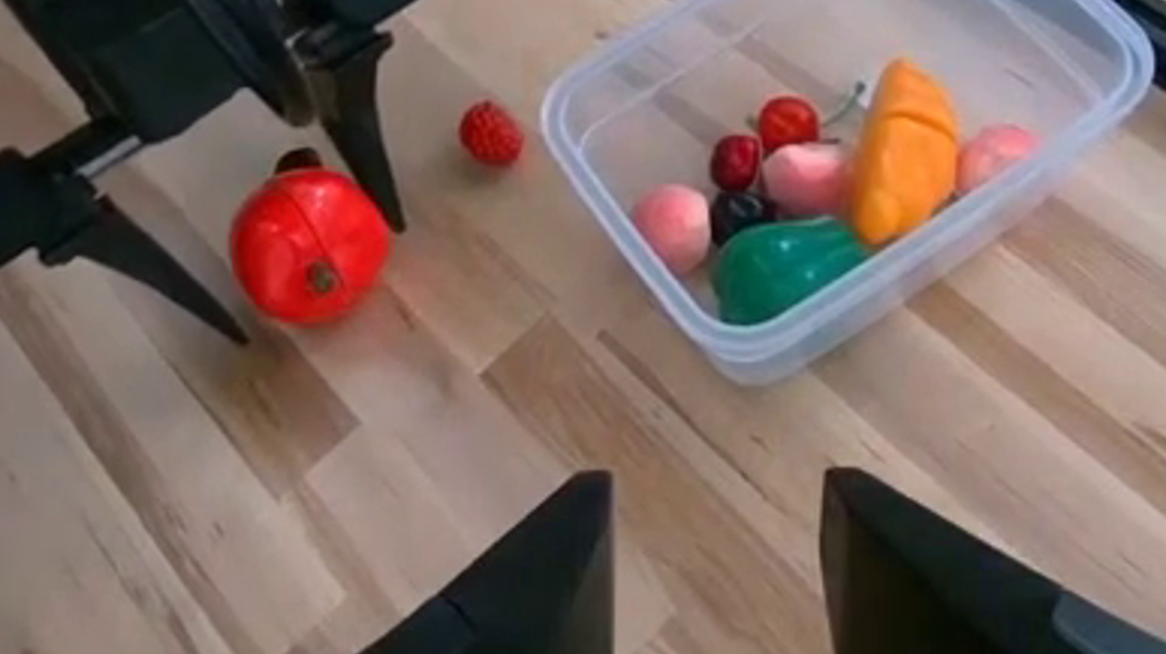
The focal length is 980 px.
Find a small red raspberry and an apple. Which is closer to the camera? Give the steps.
Small red raspberry: at (492, 134), depth ≈ 40.7 cm
Apple: at (311, 248), depth ≈ 36.5 cm
Compare the depths: 36.5 < 40.7
Closer to the camera: apple
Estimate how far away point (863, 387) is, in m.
0.363
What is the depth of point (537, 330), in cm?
38.9
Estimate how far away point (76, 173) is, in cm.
31.8
